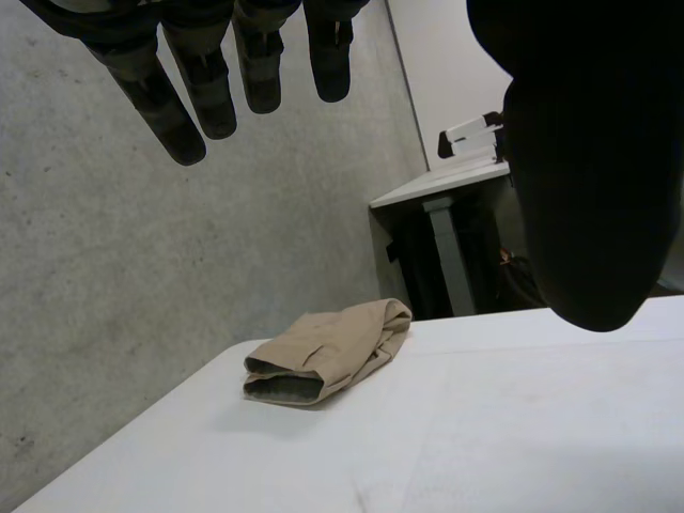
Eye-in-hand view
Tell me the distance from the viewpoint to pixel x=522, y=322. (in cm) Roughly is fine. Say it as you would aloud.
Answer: sixty-two centimetres
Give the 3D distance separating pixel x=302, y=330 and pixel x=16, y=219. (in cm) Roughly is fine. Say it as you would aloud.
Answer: forty-six centimetres
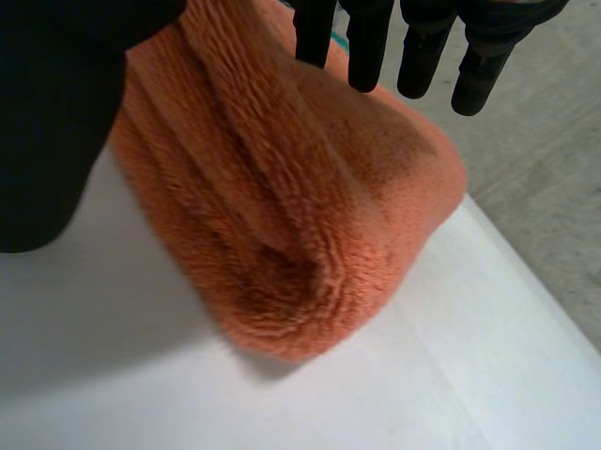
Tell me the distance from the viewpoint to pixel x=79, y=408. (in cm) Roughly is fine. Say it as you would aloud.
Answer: ten centimetres
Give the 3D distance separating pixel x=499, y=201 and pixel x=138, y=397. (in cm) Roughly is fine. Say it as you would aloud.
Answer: sixty-eight centimetres
